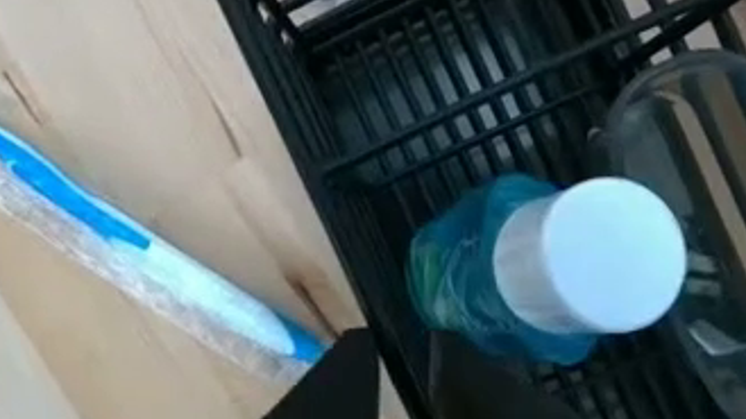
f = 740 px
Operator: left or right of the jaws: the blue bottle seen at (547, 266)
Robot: Right
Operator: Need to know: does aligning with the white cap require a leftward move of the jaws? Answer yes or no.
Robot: No
